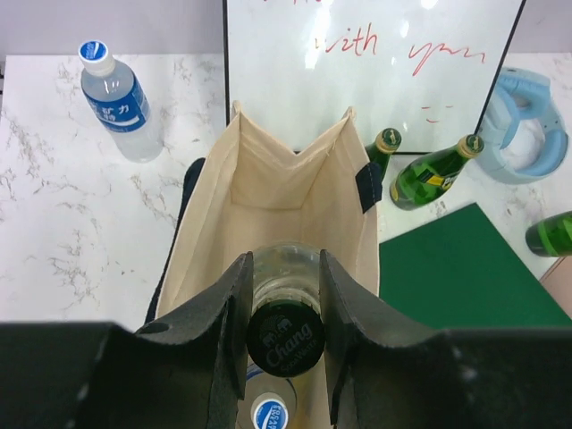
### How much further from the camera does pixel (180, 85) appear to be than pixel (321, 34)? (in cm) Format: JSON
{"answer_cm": 12.2}

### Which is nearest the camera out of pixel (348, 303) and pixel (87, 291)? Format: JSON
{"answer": "pixel (348, 303)"}

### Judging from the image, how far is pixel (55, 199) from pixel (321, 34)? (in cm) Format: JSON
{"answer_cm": 44.8}

